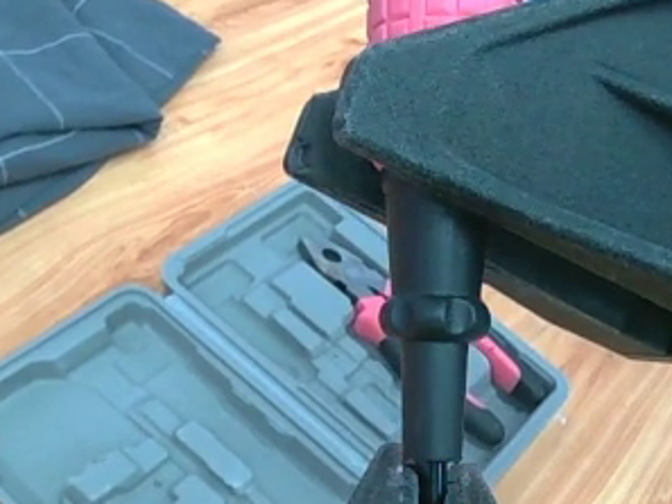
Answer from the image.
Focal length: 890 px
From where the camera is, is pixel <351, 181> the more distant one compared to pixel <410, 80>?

Yes.

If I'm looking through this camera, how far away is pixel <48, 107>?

Approximately 50.4 cm.

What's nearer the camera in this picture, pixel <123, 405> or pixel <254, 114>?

Pixel <123, 405>.

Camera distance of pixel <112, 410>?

Approximately 42.5 cm.

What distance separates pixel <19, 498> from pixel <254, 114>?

Approximately 29.8 cm.

